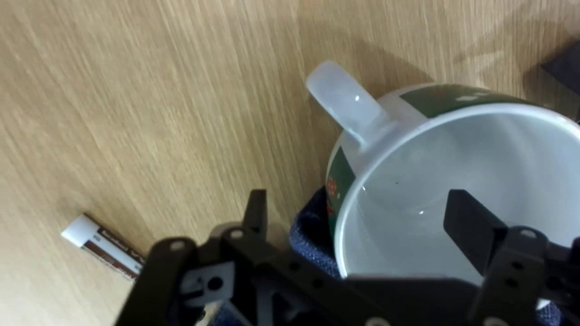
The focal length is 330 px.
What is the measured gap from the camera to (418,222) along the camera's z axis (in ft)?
0.72

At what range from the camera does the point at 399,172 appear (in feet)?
0.69

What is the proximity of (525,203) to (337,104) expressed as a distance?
0.421 ft

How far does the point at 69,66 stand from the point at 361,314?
20.6 cm

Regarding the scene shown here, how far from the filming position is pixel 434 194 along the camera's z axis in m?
0.22

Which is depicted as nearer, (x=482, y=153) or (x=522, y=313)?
(x=522, y=313)

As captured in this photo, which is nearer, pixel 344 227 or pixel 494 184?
pixel 344 227

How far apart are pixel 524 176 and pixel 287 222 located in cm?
14.4

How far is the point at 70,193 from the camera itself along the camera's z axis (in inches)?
8.81

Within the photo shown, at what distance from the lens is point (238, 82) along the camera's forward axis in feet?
0.64

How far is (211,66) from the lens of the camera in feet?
0.63

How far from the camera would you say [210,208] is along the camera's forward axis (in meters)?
0.23

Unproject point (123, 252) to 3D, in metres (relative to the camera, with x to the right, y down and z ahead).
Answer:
(-0.117, 0.062, 0.230)

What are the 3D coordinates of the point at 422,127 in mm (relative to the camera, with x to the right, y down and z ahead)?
(46, -13, 119)

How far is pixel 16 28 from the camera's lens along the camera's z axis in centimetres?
18.2

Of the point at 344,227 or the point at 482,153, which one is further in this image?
the point at 482,153

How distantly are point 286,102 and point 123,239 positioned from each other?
0.15 m

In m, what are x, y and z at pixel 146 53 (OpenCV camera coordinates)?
(-0.083, -0.063, 0.188)

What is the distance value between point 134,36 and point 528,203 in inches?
9.20

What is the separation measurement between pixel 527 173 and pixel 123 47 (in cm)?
23.2

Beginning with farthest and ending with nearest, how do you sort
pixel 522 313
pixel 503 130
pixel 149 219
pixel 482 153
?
pixel 149 219 > pixel 482 153 > pixel 503 130 > pixel 522 313

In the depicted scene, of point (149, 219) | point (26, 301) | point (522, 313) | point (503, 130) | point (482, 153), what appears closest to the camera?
point (522, 313)

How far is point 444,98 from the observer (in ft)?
0.43
